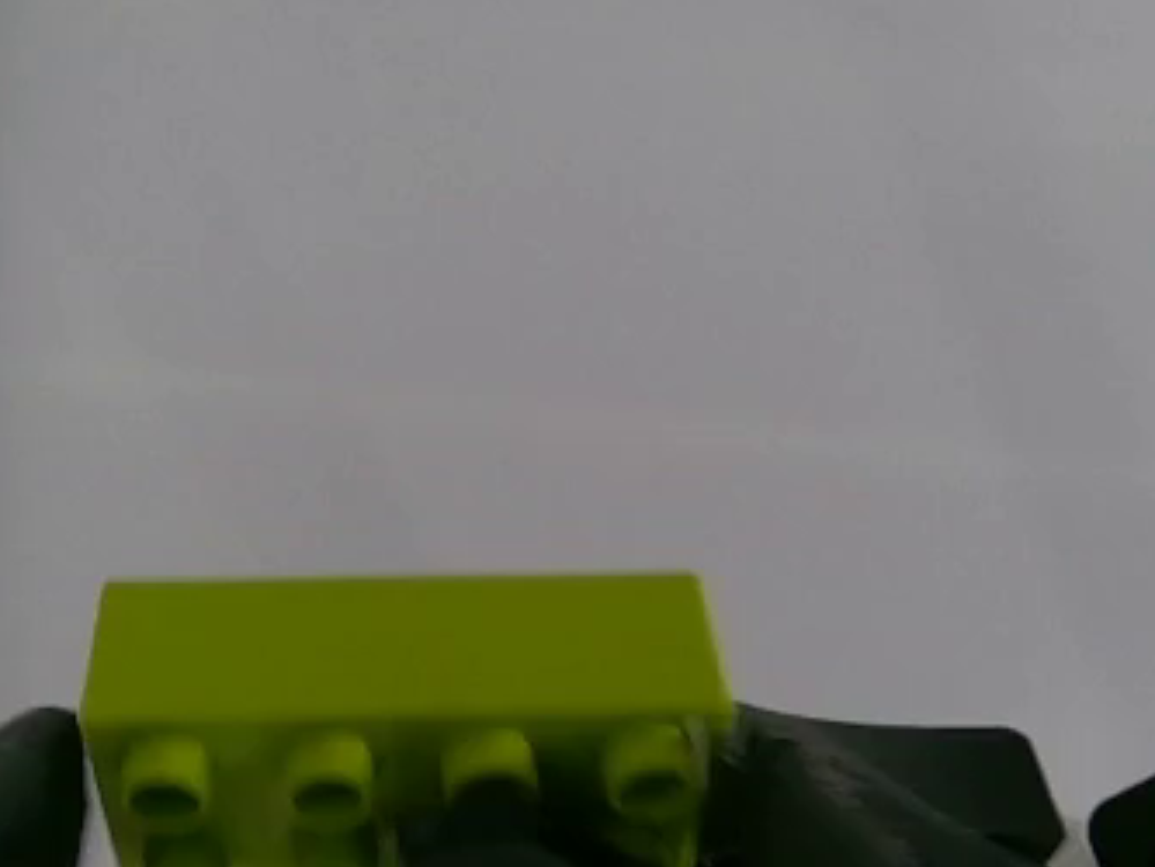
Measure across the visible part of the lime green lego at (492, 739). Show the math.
Actual span ≈ 5.9 cm
Edges: (89, 748), (720, 735)
Span in the image = √((720 - 89)² + (748 - 735)²) = 631 px
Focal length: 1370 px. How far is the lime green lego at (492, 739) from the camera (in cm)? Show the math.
Distance = focal length × actual span / span in the image = 1370 × 5.9 / 631 = 12.8 cm
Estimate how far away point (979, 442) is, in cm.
55.6
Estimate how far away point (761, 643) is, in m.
0.566
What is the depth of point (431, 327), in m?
0.552
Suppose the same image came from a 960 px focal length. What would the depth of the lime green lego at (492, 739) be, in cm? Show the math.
Distance = focal length × actual span / span in the image = 960 × 5.9 / 631 = 9.0 cm
